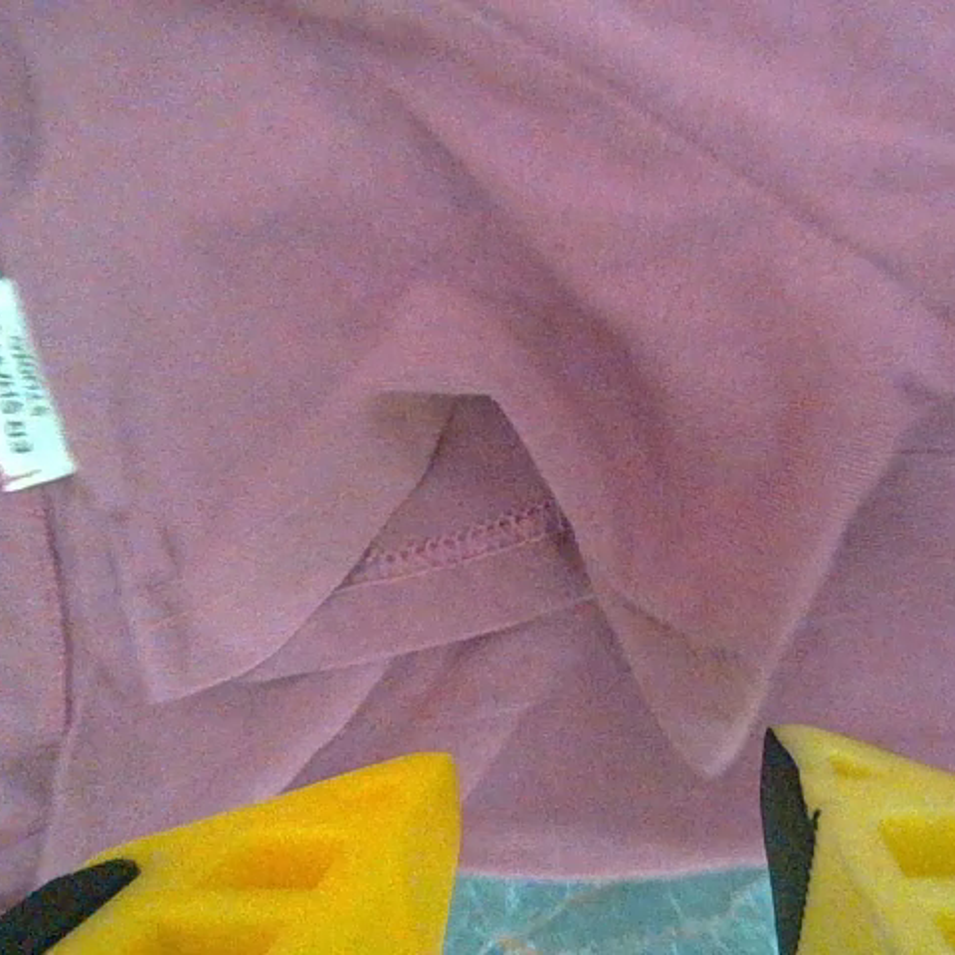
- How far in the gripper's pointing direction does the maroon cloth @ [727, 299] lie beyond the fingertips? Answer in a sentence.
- The maroon cloth @ [727, 299] lies ahead of the gripper tips, along the gripper axis, by 65 millimetres.
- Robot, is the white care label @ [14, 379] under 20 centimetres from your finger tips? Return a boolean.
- true
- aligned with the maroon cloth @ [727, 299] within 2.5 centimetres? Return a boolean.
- false
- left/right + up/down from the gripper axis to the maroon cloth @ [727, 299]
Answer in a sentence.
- The in-plane displacement from the gripper axis to the maroon cloth @ [727, 299] amounts to 20 millimetres right and 41 millimetres up.
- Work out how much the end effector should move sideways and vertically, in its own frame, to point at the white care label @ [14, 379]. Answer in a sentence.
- In the tool frame, pointing the fingers straight at the white care label @ [14, 379] calls for a shift of 122 millimetres left and 21 millimetres up.
